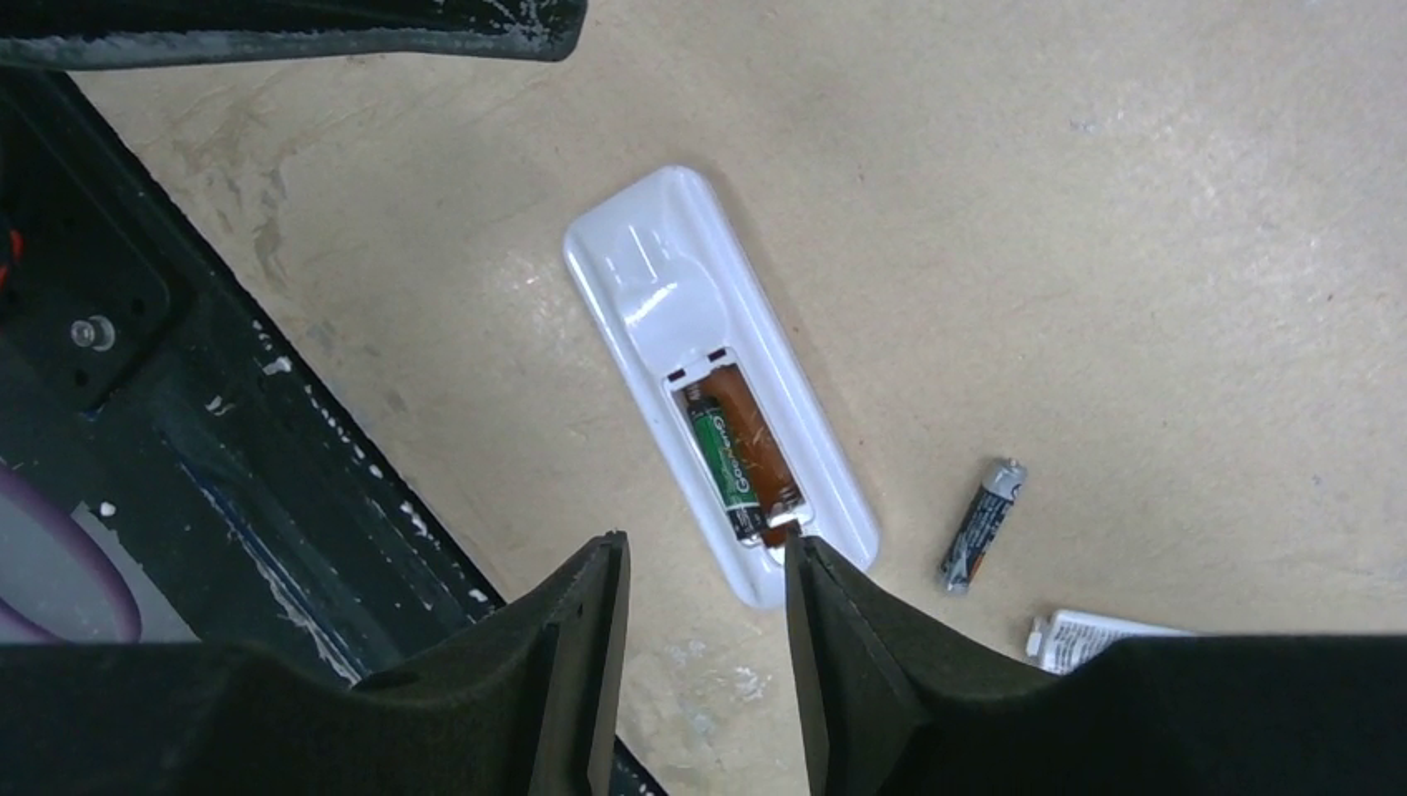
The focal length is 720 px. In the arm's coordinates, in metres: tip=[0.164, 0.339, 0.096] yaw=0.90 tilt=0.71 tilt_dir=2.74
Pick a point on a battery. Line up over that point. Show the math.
Battery: at (994, 498)
Spot straight below the gripper: (757, 471)
Gap right in the picture ≈ 0.067 m
Gap up in the picture ≈ -0.008 m
Picture right, in the arm's axes = (cos(yaw), sin(yaw)) = (cos(0.90), sin(0.90)) = (0.622, 0.783)
Picture up, in the arm's axes = (-sin(yaw), cos(yaw)) = (-0.783, 0.622)
Move = gap right * picture right + gap up * picture up = 0.067 * (0.622, 0.783) + (-0.008) * (-0.783, 0.622) = (0.048, 0.047) m
Target = tip + move = (0.164, 0.339) + (0.048, 0.047) = (0.212, 0.386) m
Distance to move = sqrt(0.048^2 + 0.047^2) = 0.067 m
Lined up to begin with (within 0.02 m)? 0.067 >= 0.02, so no
